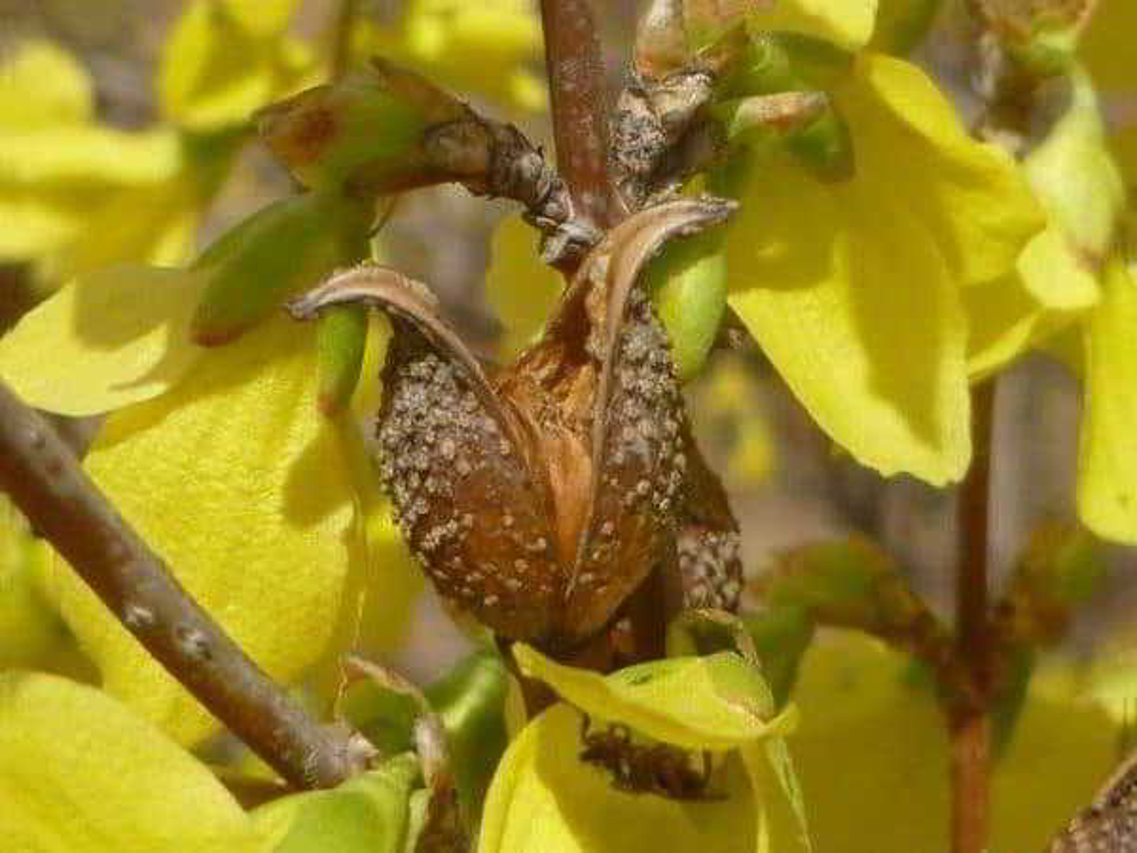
Operator: How far away does the yellow petal at x=232, y=520 sit from the point where this was shot? Write numbers in words.
Robot: Eleven centimetres
Operator: I want to know how far the brown seed capsule is from the camera. Write numbers in words.
Robot: Ten centimetres
Operator: If I'm looking through this camera, how far away is the surface at x=584, y=512? Write numbers in words.
Robot: Nine centimetres
Operator: Determine whether the leaf bud at x=357, y=126 is positioned at a distance of less than 23 centimetres from the camera.
Robot: Yep
Operator: How far back from the lens is the yellow flower at x=882, y=270? Write numbers in words.
Robot: Eleven centimetres
Operator: What's the camera's distance to the surface at x=495, y=730? Write numbers in words.
Robot: Eleven centimetres
Operator: Give me the depth of the surface at x=880, y=368. Write numbers in words.
Robot: Eleven centimetres
Operator: Less than 5 centimetres from the camera: is that where the surface at x=306, y=635 is?
Robot: Nope
